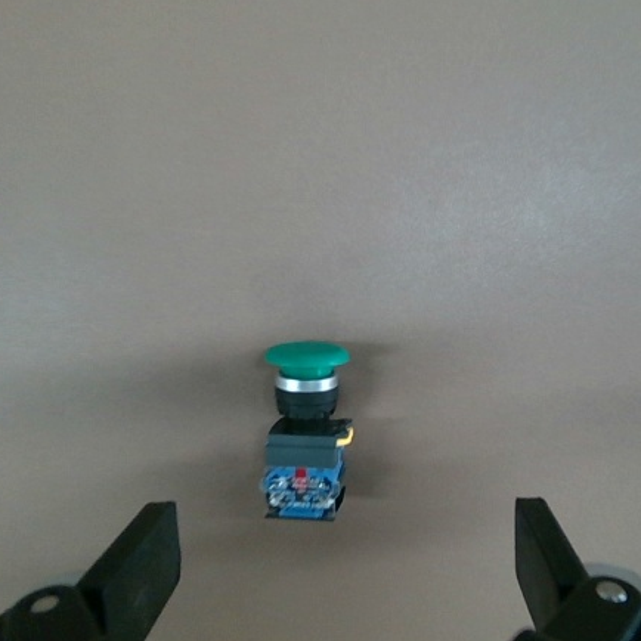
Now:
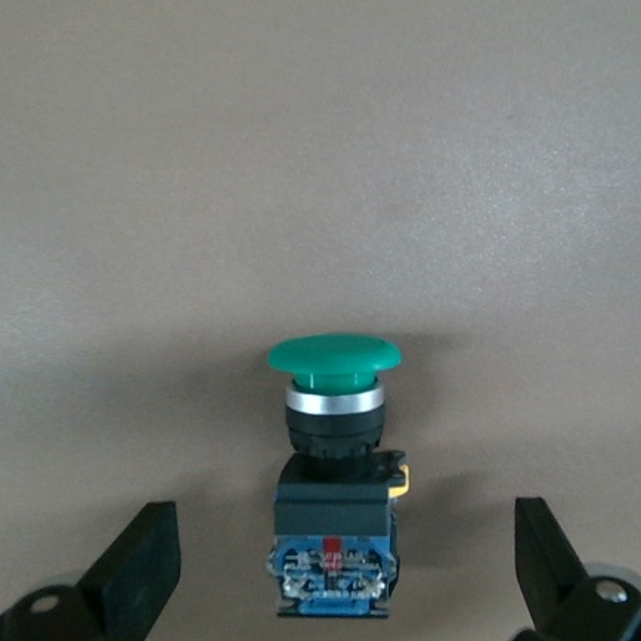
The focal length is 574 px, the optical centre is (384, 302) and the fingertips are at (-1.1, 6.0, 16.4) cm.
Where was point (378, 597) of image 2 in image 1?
[329, 508]
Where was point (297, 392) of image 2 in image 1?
[282, 377]
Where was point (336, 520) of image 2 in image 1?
[304, 458]
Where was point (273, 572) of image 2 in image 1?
[263, 490]
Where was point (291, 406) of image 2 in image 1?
[278, 386]
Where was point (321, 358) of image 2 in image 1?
[297, 357]
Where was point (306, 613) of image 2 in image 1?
[283, 516]
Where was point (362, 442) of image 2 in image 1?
[321, 410]
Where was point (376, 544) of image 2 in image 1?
[328, 473]
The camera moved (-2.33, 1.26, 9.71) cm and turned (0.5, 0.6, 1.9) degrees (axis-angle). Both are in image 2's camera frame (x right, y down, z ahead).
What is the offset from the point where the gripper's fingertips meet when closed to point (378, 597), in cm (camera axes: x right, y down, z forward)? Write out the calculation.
Same point in image 1: (329, 508)
Lens distortion: small
Corrected for the turn = (329, 508) rotated by (-0.5, -0.6, -1.9) degrees = (330, 516)
Disparity in y = 516 - 597 = -81 px
Pixels from centre = 516 - 302 = 214 px
Depth = (focal length · move down - pixels from centre · move ahead) / disparity = (574 · 1.26 - 214 · 9.71) / (-81) = (723.24 - 2077.94) / (-81) = -1354.7 / (-81) = 16.7 cm
Right of the camera = (x - centre x) · depth / focal length = (378 - 384) · 16.7 / 574 = -0.2 cm
Down from the camera = (y - centre y) · depth / focal length = (597 - 302) · 16.7 / 574 = 8.6 cm
From the fingertips = (right, down, depth) - fingertips = (-0.2, 8.6, 16.7) - (-1.1, 6.0, 16.4) = (0.9, 2.6, 0.3) cm
Between the fingers? no
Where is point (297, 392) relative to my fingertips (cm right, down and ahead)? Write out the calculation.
Same point in image 1: (282, 377)
Lens distortion: small
Corrected for the turn = (282, 377) rotated by (-0.5, -0.6, -1.9) degrees = (278, 386)
Disparity in x = 278 - 297 = -19 px
Pixels from centre = 278 - 384 = -106 px
Depth = (focal length · move right - pixels from centre · move ahead) / disparity = (574 · (-2.33) - (-106) · 9.71) / (-19) = (-1337.42 - (-1029.26)) / (-19) = -308.16 / (-19) = 16.2 cm
Right of the camera = (x - centre x) · depth / focal length = (297 - 384) · 16.2 / 574 = -2.5 cm
Down from the camera = (y - centre y) · depth / focal length = (392 - 302) · 16.2 / 574 = 2.5 cm
From the fingertips = (right, down, depth) - fingertips = (-2.5, 2.5, 16.2) - (-1.1, 6.0, 16.4) = (-1.4, -3.5, -0.2) cm
Between the fingers? no
